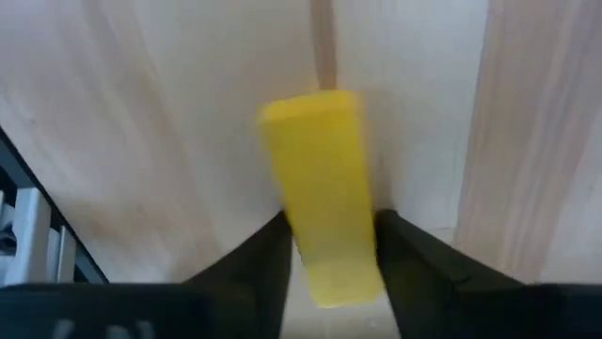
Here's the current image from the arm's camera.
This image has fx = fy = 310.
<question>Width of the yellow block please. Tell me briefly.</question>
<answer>2.3 cm or so.</answer>
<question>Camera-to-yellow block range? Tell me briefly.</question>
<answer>Maybe 7.3 cm.</answer>
